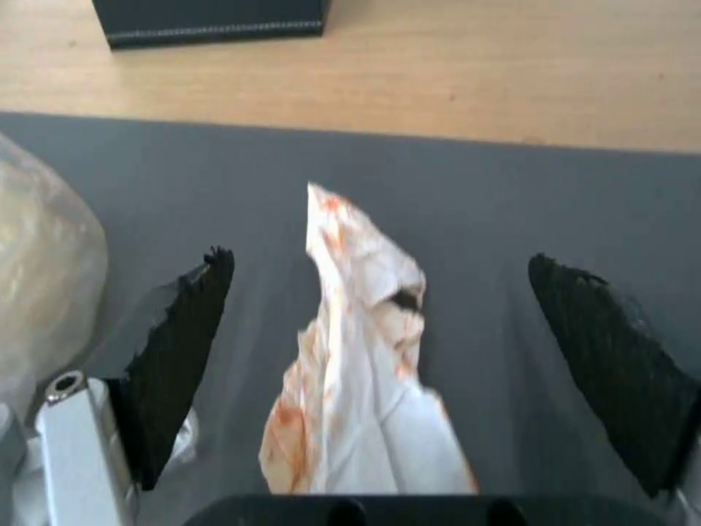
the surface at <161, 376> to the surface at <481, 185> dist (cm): 14.7
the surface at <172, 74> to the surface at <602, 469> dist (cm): 31.1
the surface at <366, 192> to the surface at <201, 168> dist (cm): 8.9
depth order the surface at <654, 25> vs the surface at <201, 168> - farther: surface at <654, 25>
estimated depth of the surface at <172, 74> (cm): 27.2
